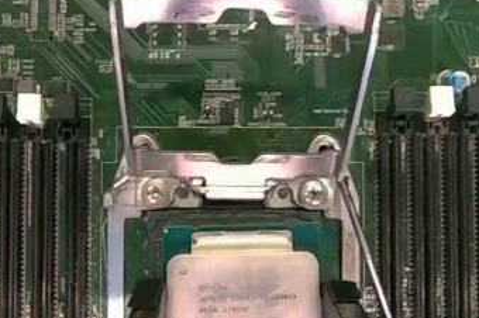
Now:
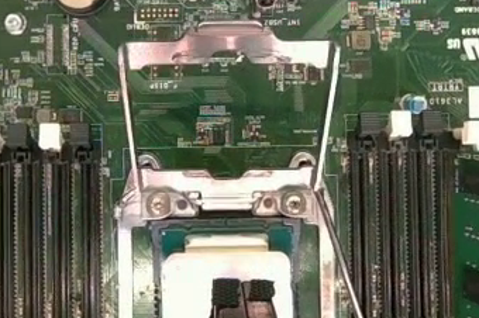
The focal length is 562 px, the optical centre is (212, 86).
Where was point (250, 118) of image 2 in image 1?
[263, 95]
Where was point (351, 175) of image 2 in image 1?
[380, 162]
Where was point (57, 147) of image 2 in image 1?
[37, 121]
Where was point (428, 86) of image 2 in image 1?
[470, 61]
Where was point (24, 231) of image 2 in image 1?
[0, 220]
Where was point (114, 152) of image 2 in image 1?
[106, 131]
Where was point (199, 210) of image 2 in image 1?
[202, 199]
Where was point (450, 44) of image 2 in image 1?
out of view
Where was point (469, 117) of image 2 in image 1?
out of view
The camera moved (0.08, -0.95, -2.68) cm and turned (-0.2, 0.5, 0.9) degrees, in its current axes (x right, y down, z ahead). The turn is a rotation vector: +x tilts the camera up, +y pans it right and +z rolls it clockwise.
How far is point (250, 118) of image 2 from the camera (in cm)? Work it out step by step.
In image 1: (263, 95)
Lens distortion: small
With the camera's turn undone = (263, 95) rotated by (0.2, -0.5, -0.9) degrees = (258, 92)
Parallax in y = 92 - 118 = -26 px
Pixels from centre = 92 - 86 = 6 px
Depth = (focal length * move down - pixels from centre * move ahead) / parallax = (562 * (-0.95) - 6 * (-2.68)) / (-26) = (-533.9 - (-16.08)) / (-26) = -517.82 / (-26) = 19.9 cm
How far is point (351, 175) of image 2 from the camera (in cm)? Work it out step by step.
In image 1: (380, 162)
Lens distortion: small
With the camera's turn undone = (380, 162) rotated by (0.2, -0.5, -0.9) degrees = (376, 157)
Parallax in x = 376 - 351 = 25 px
Pixels from centre = 376 - 212 = 164 px
Depth = (focal length * move right - pixels from centre * move ahead) / parallax = (562 * 0.08 - 164 * (-2.68)) / 25 = (44.96 - (-439.52)) / 25 = 484.48 / 25 = 19.4 cm
